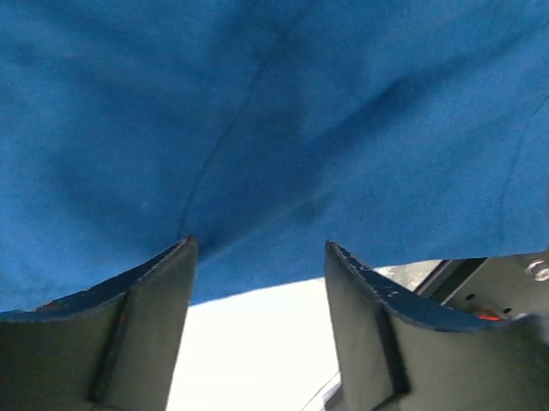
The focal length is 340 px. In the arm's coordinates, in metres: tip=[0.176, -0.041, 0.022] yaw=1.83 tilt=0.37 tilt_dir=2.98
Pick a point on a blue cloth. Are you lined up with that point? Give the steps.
Blue cloth: pixel (269, 128)
Going straight down, the gripper lands at: (257, 231)
Gap right in the image ≈ 0.007 m
Gap up in the image ≈ 0.049 m
Image right, in the arm's axes = (cos(yaw), sin(yaw)) = (cos(1.83), sin(1.83)) = (-0.256, 0.967)
Image up, in the arm's axes = (-sin(yaw), cos(yaw)) = (-0.967, -0.256)
Move = gap right * image right + gap up * image up = 0.007 * (-0.256, 0.967) + 0.049 * (-0.967, -0.256) = (-0.049, -0.006) m
New position = tip + move = (0.176, -0.041) + (-0.049, -0.006) = (0.127, -0.047) m
Distance to move = sqrt((-0.049)^2 + (-0.006)^2) = 0.049 m
Lined up (within 0.02 m)? 0.049 >= 0.02, so no
